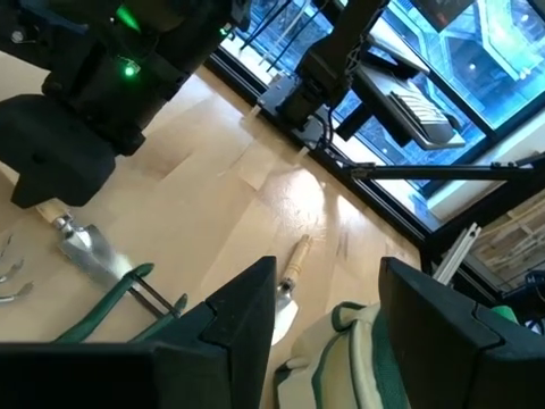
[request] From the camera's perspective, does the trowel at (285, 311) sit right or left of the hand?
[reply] left
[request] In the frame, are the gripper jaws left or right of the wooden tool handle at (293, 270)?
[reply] right
